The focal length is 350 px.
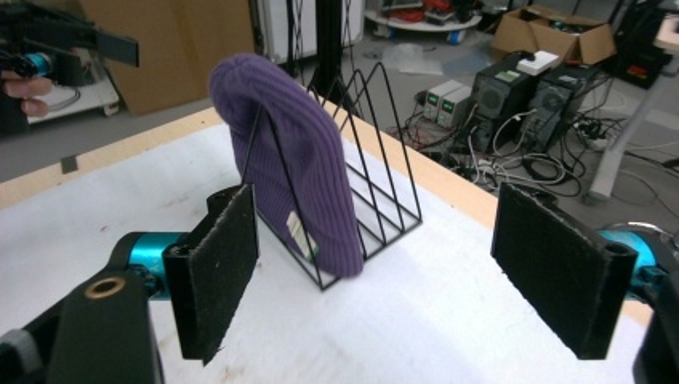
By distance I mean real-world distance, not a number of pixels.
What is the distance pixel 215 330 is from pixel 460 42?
300.4 cm

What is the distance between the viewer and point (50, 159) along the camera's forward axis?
157.0 centimetres

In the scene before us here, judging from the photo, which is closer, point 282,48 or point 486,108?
point 486,108

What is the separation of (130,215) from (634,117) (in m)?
1.81

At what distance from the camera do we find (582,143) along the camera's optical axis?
1704mm

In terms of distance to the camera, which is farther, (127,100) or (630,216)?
(127,100)

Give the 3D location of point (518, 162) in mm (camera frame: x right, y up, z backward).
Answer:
(814, 132, -1579)

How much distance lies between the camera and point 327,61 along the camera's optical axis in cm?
139.4

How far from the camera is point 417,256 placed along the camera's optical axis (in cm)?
40.7

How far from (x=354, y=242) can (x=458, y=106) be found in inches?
60.55

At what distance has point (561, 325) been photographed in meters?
0.07

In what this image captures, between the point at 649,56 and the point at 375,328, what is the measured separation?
2.74m

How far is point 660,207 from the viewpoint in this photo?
139.7 centimetres

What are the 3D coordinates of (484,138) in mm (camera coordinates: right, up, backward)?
(662, 242, -1585)

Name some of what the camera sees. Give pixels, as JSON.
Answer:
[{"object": "black wire rack", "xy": [377, 184]}]

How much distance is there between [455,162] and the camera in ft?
5.12

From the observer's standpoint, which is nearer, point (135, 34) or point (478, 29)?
point (135, 34)

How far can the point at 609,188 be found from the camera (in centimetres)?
136.6
